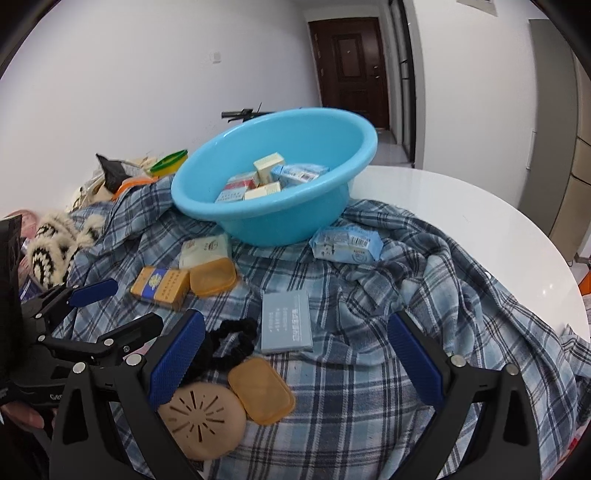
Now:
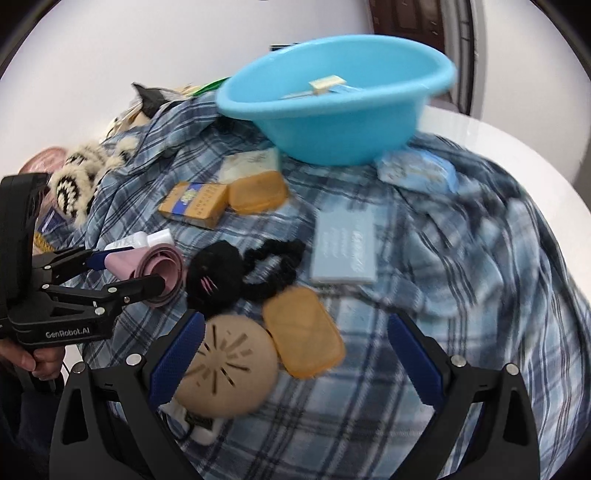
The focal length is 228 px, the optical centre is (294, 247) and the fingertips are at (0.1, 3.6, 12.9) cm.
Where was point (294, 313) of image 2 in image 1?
[252, 377]
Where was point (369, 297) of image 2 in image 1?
[311, 359]
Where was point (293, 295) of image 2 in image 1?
[249, 363]
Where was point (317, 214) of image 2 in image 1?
[263, 296]
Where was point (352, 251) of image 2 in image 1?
[291, 325]
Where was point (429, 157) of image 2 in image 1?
[355, 232]
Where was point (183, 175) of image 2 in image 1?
[148, 259]
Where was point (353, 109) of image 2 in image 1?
[287, 206]
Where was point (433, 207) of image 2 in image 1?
[360, 275]
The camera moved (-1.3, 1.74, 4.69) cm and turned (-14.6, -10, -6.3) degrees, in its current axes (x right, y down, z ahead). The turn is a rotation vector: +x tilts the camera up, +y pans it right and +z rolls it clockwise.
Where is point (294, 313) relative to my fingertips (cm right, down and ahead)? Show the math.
Match in image 1: (252, 377)
Lens distortion: too large to triangulate
Depth by eye: about 14.4 cm
Right of the camera = (x - centre x) * depth / focal length = (294 - 294) * 14.4 / 228 = 0.0 cm
Down from the camera = (y - centre y) * depth / focal length = (313 - 247) * 14.4 / 228 = 4.2 cm
Offset = (right, down, depth) - fingertips = (0.0, 4.2, 14.4) - (0.1, 3.6, 12.9) = (-0.1, 0.6, 1.5) cm
Is that point where the fingertips would close? maybe
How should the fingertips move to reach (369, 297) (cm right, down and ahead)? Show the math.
Match in image 1: (311, 359)
Lens distortion: too large to triangulate
Depth by eye: about 14.9 cm
Right of the camera: about 5.3 cm
Down from the camera: about 3.5 cm
Offset = (right, down, depth) - fingertips = (5.3, 3.5, 14.9) - (0.1, 3.6, 12.9) = (5.2, -0.1, 2.0) cm
Is that point where the fingertips would close? no
